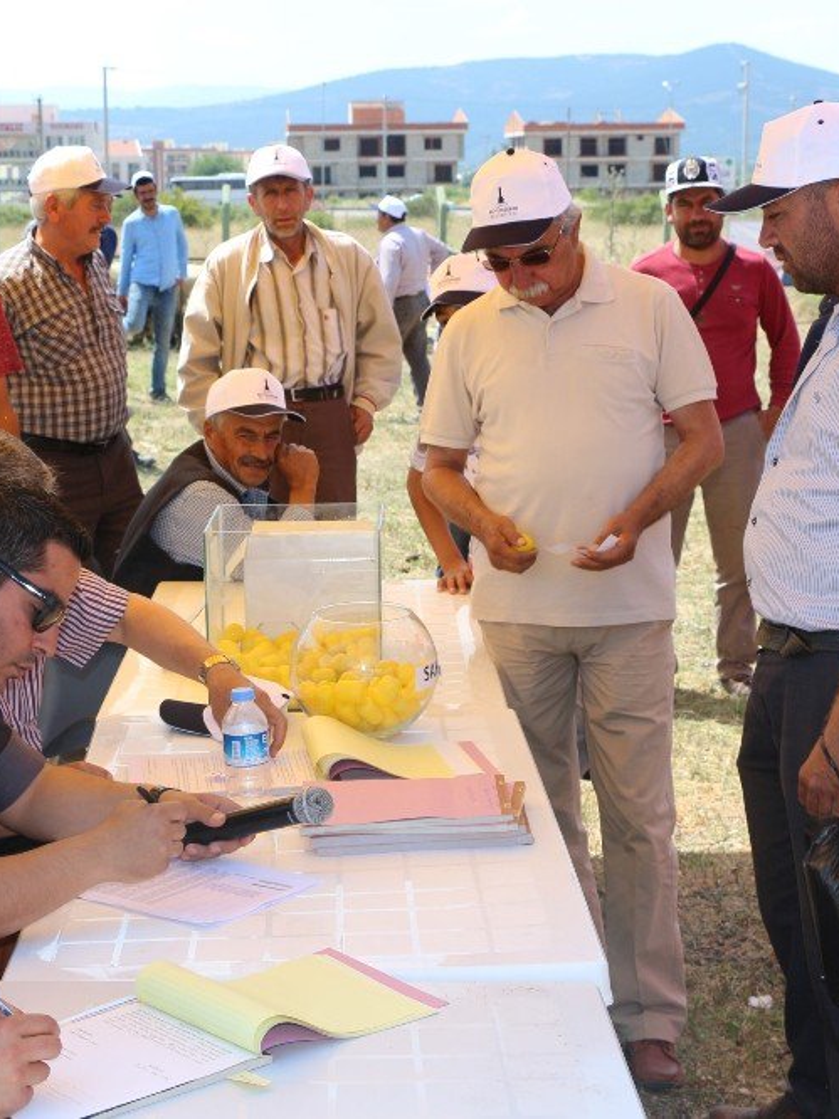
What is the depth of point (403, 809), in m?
2.33
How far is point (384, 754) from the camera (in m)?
2.63
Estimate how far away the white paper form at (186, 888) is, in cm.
218.8
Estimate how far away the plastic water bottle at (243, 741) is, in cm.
259.2
